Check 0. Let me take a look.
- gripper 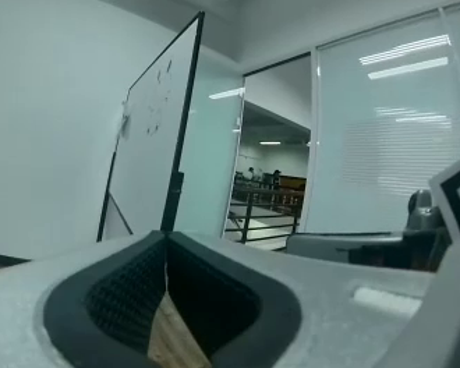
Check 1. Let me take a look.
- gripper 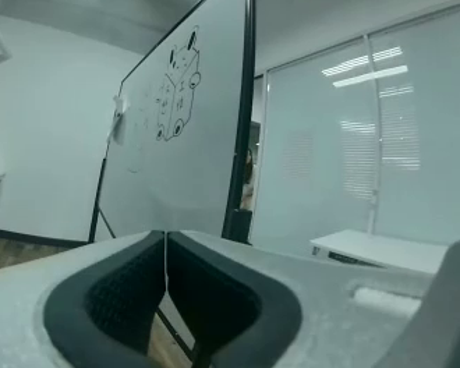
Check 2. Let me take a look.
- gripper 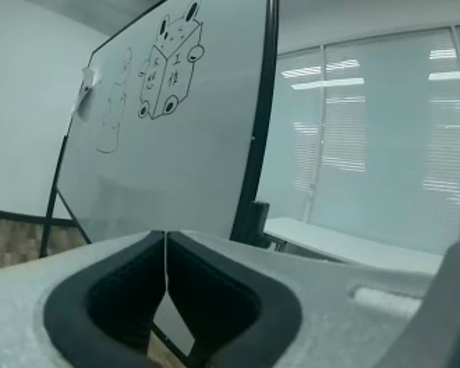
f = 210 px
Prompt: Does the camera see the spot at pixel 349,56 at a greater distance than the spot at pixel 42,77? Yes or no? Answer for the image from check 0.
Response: Yes

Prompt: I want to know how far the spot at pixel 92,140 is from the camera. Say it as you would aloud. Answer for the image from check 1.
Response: Seven feet

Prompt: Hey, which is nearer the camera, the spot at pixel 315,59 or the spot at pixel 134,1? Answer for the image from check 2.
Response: The spot at pixel 315,59

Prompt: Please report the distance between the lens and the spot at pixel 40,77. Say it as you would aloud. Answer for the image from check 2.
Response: Five feet

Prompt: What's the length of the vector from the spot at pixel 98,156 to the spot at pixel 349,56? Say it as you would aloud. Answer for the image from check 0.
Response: Eight feet

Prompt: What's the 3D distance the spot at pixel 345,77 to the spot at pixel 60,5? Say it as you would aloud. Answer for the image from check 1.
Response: Eleven feet

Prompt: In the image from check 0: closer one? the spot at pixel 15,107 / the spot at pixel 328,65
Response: The spot at pixel 15,107

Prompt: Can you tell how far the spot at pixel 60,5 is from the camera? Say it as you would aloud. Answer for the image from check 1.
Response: Five feet

